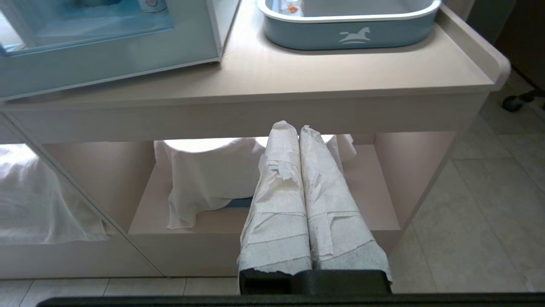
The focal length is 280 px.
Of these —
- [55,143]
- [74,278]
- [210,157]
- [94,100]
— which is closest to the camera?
[94,100]

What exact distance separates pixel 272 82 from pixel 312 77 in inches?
2.63

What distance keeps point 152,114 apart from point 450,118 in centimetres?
52.1

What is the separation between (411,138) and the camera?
0.71 metres

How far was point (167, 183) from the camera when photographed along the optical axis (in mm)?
942

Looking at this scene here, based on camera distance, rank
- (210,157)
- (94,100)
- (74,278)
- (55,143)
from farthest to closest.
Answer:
(74,278), (210,157), (55,143), (94,100)

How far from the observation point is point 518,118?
1619 mm

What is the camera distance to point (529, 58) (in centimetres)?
177.8

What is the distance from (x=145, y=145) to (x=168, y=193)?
0.614ft

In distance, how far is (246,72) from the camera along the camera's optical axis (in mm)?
486

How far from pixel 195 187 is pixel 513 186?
147.8 cm

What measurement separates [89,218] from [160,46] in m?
0.63

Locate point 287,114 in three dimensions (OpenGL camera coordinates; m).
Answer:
(0.023, 0.065, -0.474)

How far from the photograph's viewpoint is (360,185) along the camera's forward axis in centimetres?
90.2

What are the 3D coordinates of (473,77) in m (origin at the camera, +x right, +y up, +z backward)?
(0.318, 0.120, -0.440)

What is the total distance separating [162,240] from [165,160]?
255 millimetres

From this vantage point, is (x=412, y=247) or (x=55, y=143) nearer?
(x=55, y=143)

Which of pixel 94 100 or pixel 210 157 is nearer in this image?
pixel 94 100

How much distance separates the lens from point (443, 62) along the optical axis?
0.47 meters

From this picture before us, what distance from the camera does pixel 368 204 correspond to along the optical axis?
0.85 meters

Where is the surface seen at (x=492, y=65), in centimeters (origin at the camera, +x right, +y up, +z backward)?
(34.4, 13.8, -43.4)

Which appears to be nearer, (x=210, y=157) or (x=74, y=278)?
(x=210, y=157)

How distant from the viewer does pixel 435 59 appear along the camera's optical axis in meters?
0.48
